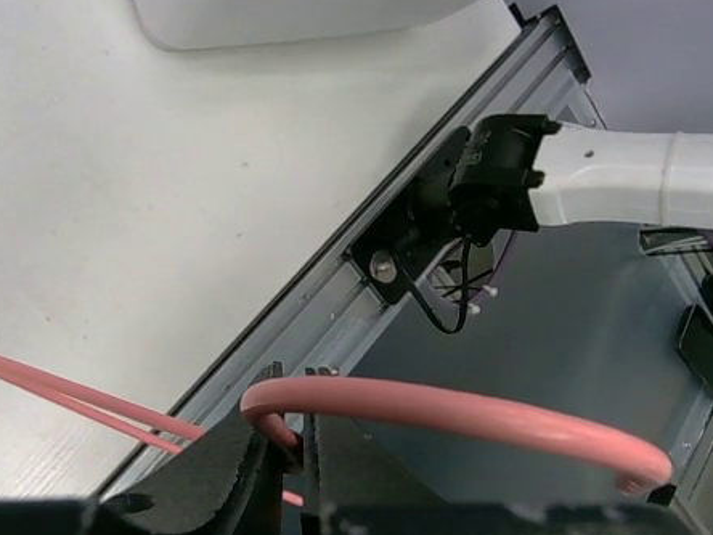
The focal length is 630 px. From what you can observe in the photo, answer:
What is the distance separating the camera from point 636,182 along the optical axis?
0.43 metres

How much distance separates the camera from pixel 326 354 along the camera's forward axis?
0.54 metres

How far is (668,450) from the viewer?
0.80 m

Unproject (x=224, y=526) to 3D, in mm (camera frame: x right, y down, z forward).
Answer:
(-13, 25, 59)

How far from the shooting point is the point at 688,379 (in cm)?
83.8

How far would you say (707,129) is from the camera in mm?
709

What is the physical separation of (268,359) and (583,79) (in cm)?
52.5

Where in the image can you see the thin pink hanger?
(452, 410)

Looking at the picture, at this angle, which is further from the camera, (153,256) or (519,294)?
(519,294)

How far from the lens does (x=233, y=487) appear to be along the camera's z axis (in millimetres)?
77

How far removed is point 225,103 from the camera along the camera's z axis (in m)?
0.51

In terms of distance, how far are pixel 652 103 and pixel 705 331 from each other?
12.49 inches

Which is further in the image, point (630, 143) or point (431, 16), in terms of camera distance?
point (431, 16)

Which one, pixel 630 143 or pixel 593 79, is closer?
pixel 630 143

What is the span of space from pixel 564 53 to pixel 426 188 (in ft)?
1.02

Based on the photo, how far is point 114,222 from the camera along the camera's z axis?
1.486ft

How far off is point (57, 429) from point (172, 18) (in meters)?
0.29

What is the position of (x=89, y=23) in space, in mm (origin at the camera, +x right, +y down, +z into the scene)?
(-196, -178, 460)
